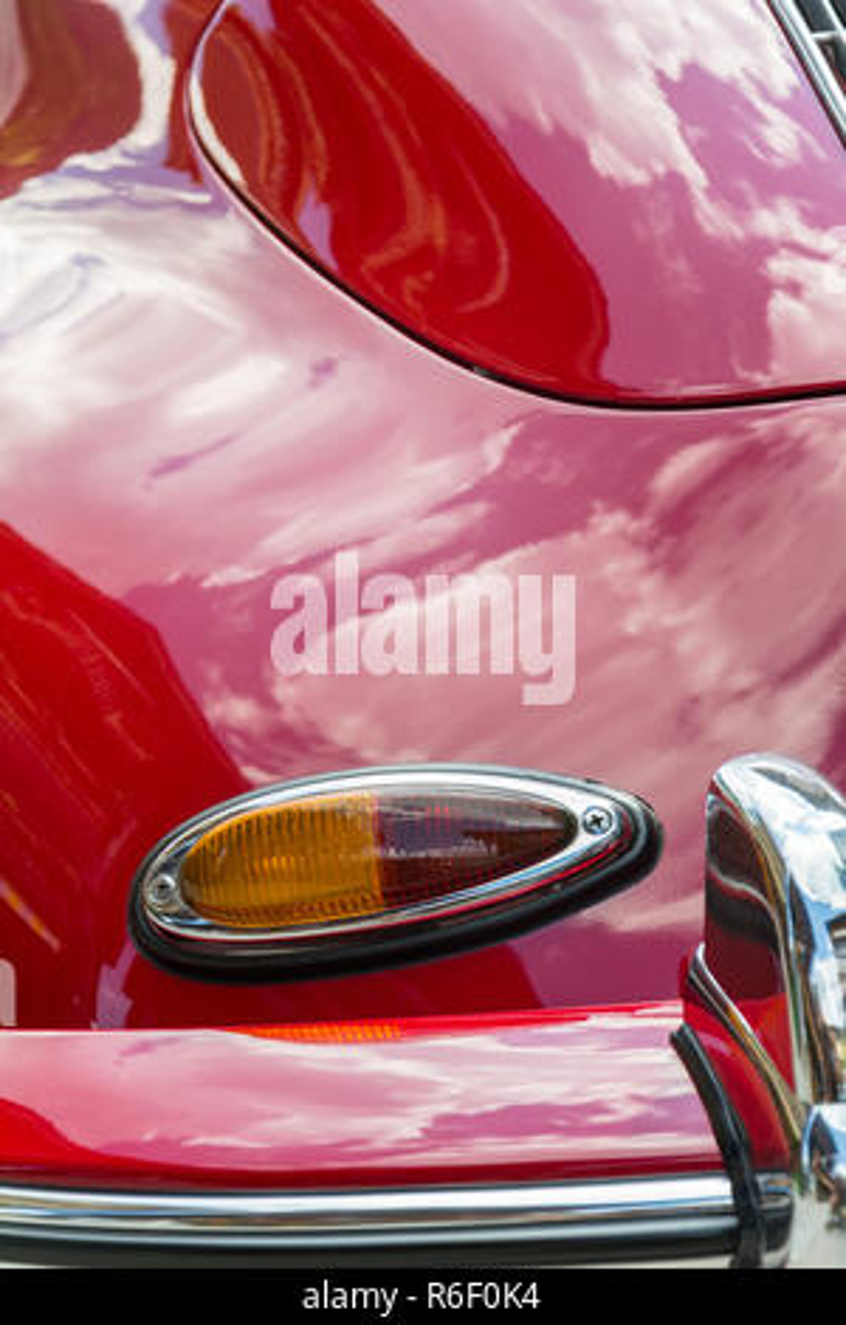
the orange indicator lens near x=365, y=855 distance from the amber turn signal light near x=376, y=869:
0.2 inches.
the chrome light bezel near x=401, y=928 major axis length:
6.2 inches.
the orange indicator lens near x=365, y=855 longest visible dimension:
4.6 inches.
the amber turn signal light near x=376, y=869 real-world length:
6.1 inches.
